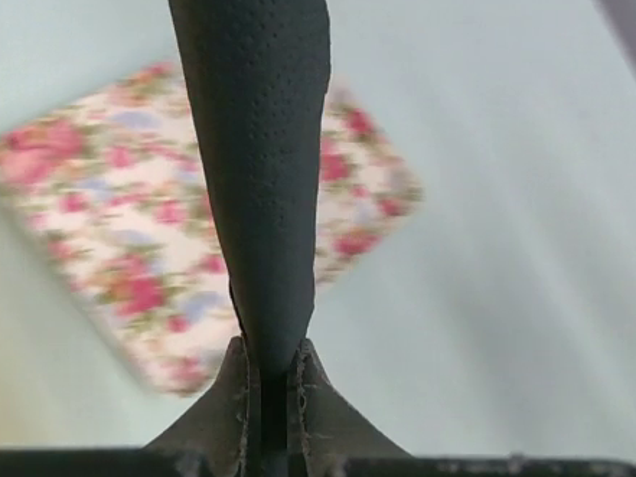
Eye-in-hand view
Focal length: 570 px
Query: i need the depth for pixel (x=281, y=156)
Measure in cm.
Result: 9.3 centimeters.
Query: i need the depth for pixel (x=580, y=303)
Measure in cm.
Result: 59.5 centimeters.
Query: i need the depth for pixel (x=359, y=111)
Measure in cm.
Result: 52.3 centimeters.
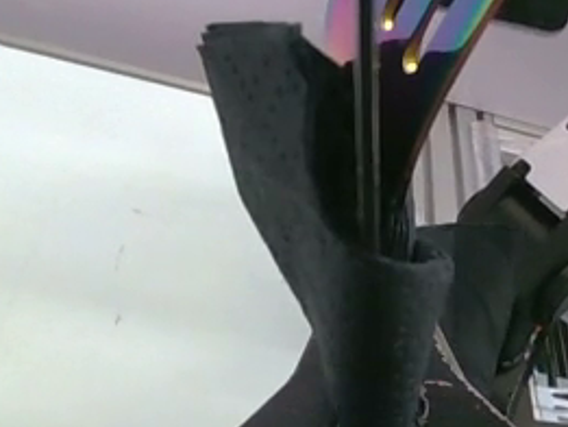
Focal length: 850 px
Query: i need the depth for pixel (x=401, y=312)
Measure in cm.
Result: 8.7 centimeters.
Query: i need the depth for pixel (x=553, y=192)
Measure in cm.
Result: 50.3 centimeters.
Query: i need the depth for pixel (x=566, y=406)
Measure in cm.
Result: 58.9 centimeters.
